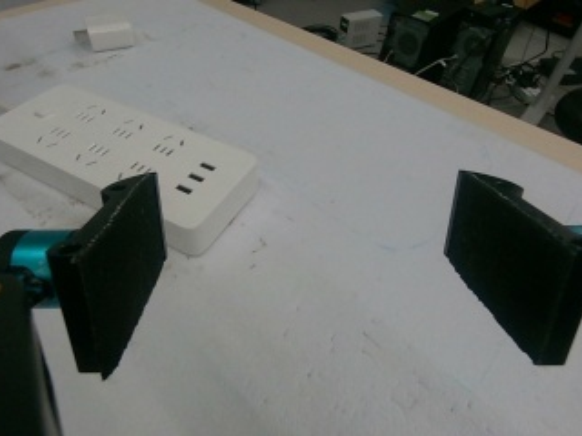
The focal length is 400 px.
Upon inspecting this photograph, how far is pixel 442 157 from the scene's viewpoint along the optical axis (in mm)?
363

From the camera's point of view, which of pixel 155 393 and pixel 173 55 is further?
pixel 173 55

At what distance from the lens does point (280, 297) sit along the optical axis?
10.01 inches

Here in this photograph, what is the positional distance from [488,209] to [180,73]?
16.36 inches

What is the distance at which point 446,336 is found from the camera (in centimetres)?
24.4

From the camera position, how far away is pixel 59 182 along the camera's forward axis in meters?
0.294

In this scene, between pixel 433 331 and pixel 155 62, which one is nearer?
pixel 433 331

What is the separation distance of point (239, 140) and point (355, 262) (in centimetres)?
16.1

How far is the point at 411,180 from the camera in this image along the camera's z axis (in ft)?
1.112

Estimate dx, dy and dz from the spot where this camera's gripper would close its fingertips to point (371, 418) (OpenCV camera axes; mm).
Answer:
(38, 99, 96)

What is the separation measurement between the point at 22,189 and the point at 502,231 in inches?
13.25

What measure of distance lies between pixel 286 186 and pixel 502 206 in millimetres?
240

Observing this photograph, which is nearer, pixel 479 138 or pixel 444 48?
pixel 479 138

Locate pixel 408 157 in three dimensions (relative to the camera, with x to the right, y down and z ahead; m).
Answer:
(0.105, -0.055, 0.360)

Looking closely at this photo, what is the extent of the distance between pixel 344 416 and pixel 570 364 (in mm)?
140

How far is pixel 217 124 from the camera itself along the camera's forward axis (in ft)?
1.238

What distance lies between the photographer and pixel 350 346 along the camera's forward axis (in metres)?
0.235

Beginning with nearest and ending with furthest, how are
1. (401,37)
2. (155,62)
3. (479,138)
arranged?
(479,138) → (155,62) → (401,37)

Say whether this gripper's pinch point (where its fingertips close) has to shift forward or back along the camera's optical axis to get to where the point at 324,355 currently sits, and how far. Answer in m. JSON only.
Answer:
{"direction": "forward", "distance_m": 0.118}

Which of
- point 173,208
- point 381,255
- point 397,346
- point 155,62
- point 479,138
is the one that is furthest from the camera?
point 155,62

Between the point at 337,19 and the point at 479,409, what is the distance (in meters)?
2.448

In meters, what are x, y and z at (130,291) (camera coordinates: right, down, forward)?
(-0.036, 0.017, 0.088)

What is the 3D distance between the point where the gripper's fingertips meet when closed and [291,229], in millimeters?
181

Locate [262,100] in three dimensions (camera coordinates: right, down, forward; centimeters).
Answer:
(-3.0, -12.2, 41.0)

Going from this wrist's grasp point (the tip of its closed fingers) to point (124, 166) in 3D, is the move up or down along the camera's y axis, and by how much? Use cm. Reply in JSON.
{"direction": "up", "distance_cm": 4.5}

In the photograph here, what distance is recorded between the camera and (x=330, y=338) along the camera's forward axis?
0.779ft

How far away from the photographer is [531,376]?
231mm
